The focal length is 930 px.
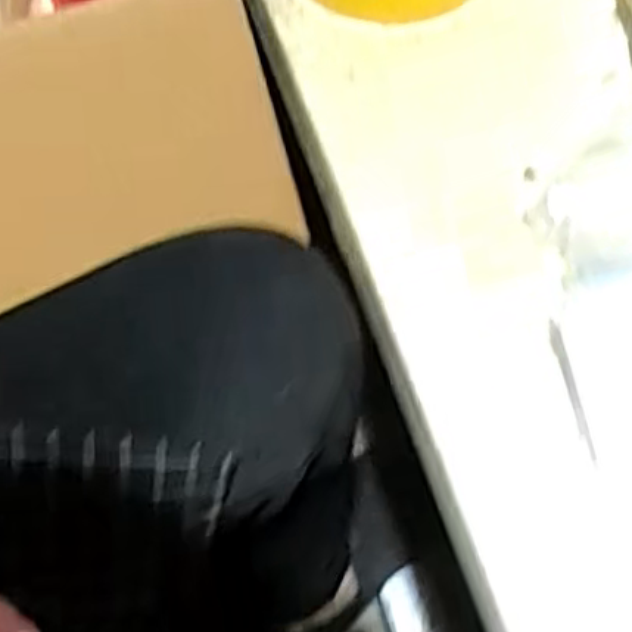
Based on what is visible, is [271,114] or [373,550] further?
[373,550]

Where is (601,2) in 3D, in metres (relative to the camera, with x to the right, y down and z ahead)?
(0.171, -0.188, 0.538)

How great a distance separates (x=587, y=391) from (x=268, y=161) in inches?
8.31

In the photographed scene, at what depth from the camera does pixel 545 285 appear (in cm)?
46.4

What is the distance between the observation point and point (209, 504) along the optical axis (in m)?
0.426

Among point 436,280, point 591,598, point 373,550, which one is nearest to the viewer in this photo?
point 591,598

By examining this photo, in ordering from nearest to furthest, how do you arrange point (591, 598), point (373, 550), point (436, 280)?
point (591, 598), point (436, 280), point (373, 550)

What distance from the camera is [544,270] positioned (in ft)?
1.539

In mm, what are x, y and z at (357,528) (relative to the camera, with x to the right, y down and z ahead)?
(32, 164, 768)

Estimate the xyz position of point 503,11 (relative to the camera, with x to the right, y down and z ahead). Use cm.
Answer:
(11.4, -18.5, 54.4)

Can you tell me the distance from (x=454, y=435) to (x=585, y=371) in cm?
7.0

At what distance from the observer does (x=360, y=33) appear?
53.1 cm

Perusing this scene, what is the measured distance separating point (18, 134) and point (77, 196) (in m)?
0.050

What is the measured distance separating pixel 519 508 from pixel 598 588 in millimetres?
44

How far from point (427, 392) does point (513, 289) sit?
68mm

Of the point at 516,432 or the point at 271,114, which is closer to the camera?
the point at 516,432

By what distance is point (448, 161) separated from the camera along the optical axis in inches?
19.53

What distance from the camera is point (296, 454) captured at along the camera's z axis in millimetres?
452

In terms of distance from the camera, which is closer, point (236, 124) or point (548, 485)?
point (548, 485)

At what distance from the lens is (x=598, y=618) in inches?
16.40

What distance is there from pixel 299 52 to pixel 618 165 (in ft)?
0.612

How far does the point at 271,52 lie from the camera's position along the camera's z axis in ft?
1.713

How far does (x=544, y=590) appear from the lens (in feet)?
1.368
